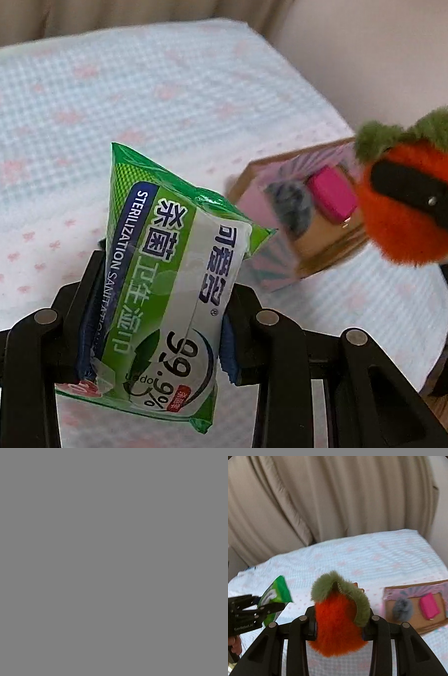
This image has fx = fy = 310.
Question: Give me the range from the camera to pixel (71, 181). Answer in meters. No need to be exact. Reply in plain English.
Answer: Pixel (71, 181) sits about 0.43 metres away.

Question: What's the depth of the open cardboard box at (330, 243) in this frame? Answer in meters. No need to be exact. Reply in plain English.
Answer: The open cardboard box at (330, 243) sits about 0.55 metres away.

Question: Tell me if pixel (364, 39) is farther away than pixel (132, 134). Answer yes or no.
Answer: yes

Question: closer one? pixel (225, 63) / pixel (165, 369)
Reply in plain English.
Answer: Pixel (165, 369), by the look of it.

